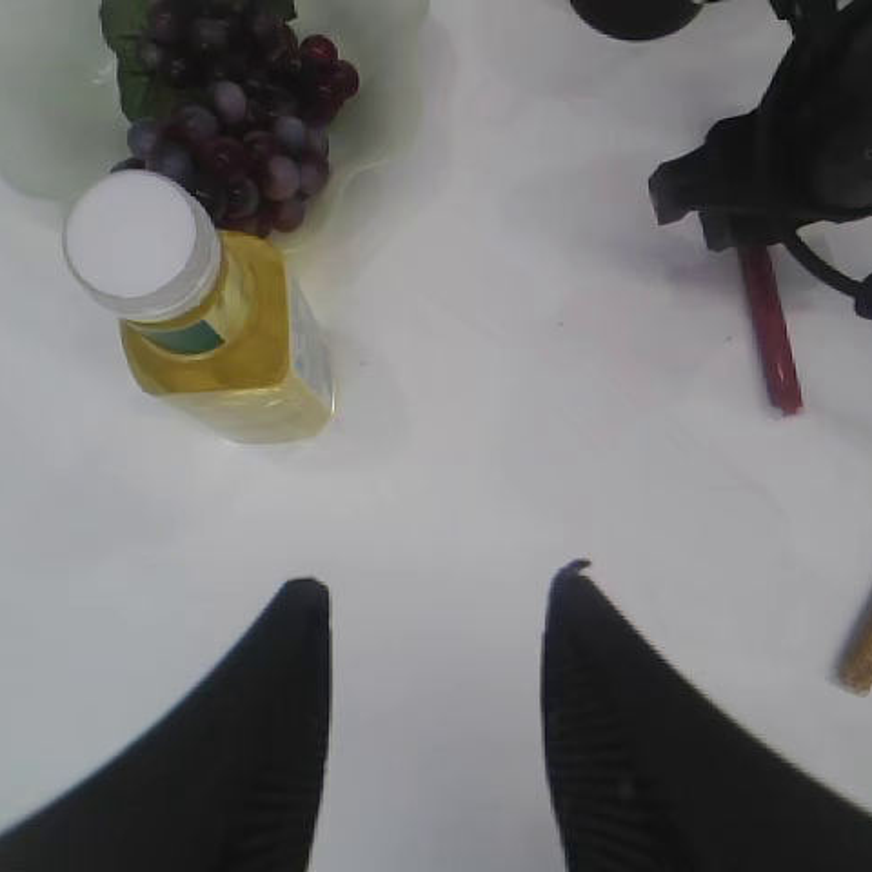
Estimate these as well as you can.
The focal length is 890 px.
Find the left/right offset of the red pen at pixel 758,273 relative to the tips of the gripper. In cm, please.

16.1 centimetres to the right

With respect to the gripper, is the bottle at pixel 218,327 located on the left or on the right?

left

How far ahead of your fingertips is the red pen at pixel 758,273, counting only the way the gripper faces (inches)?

13.1 inches

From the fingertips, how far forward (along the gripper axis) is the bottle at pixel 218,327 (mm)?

178 millimetres

